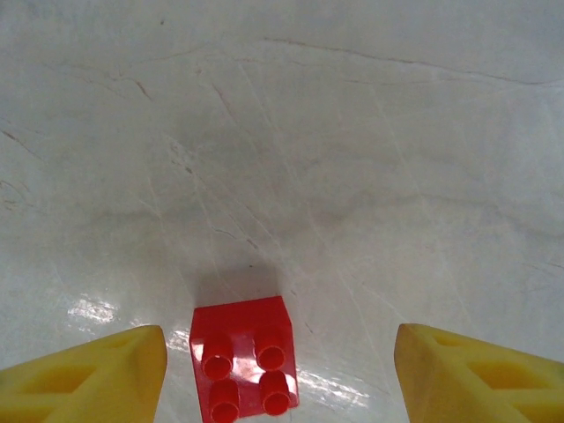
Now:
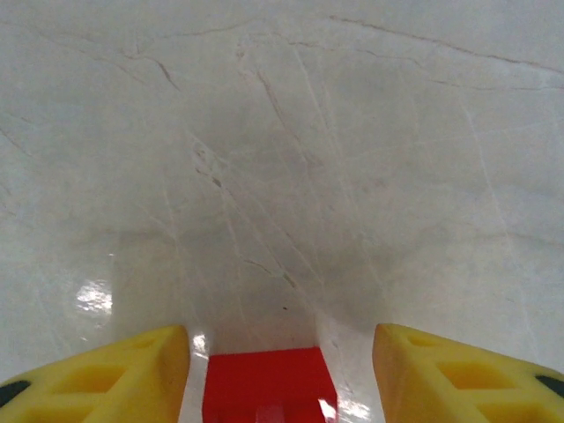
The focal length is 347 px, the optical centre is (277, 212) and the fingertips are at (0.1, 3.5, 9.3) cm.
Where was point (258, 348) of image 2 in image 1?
[232, 299]
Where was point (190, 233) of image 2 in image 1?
[171, 211]
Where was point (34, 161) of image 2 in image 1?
[46, 164]
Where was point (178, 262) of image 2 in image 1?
[164, 234]
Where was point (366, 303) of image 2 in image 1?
[314, 258]
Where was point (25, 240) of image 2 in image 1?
[42, 225]
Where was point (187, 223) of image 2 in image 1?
[168, 203]
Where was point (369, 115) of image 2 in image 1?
[301, 110]
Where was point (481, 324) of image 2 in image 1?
[409, 269]
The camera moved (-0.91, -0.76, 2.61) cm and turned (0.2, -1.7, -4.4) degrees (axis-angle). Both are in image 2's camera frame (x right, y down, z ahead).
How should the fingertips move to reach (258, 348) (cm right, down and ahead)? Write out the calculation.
Same point in image 1: (232, 299)
Lens distortion: small
Without the rotation = (232, 299) rotated by (-0.2, 1.7, 4.4) degrees = (236, 297)
Parallax in y = 297 − 348 = -51 px
Pixels from centre = 297 − 212 = 85 px
Depth = (focal length × move down − pixels from centre × move ahead) ÷ parallax = (347 × (-0.76) − 85 × 2.61) ÷ (-51) = (-263.72 − 221.85) ÷ (-51) = -485.57 ÷ (-51) = 9.5 cm
Right of the camera = (x − centre x) × depth ÷ focal length = (258 − 277) × 9.5 ÷ 347 = -0.5 cm
Down from the camera = (y − centre y) × depth ÷ focal length = (348 − 212) × 9.5 ÷ 347 = 3.7 cm
Offset = (right, down, depth) − fingertips = (-0.5, 3.7, 9.5) − (0.1, 3.5, 9.3) = (-0.6, 0.2, 0.2) cm
Between the fingers? yes
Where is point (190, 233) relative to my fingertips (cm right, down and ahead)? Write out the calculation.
Same point in image 1: (171, 211)
Lens distortion: small
Without the rotation = (171, 211) rotated by (-0.2, 1.7, 4.4) degrees = (182, 205)
Parallax in y = 205 − 233 = -28 px
Pixels from centre = 205 − 212 = -7 px
Depth = (focal length × move down − pixels from centre × move ahead) ÷ parallax = (347 × (-0.76) − (-7) × 2.61) ÷ (-28) = (-263.72 − (-18.27)) ÷ (-28) = -245.45 ÷ (-28) = 8.8 cm
Right of the camera = (x − centre x) × depth ÷ focal length = (190 − 277) × 8.8 ÷ 347 = -2.2 cm
Down from the camera = (y − centre y) × depth ÷ focal length = (233 − 212) × 8.8 ÷ 347 = 0.5 cm
Offset = (right, down, depth) − fingertips = (-2.2, 0.5, 8.8) − (0.1, 3.5, 9.3) = (-2.3, -3.0, -0.5) cm
Between the fingers? no
